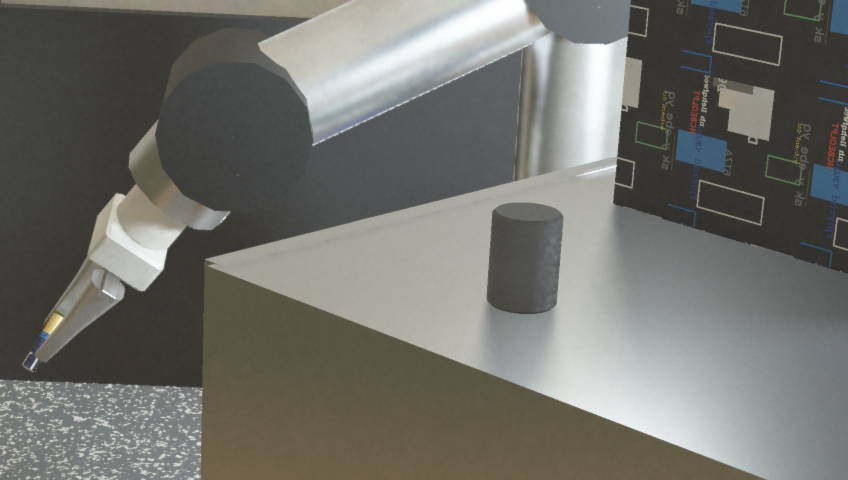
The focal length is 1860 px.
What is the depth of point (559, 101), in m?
1.28
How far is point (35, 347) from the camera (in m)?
1.33
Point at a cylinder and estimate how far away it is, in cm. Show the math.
Pixel: (524, 257)
Edge pixels: (520, 313), (528, 203)
Apparent size = √((528 - 520)² + (313 - 203)²) = 110 px
Real size ≈ 4.1 cm
Depth = focal length × real size / apparent size = 1860 × 4.1 / 110 = 69.3 cm
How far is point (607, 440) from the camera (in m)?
0.58
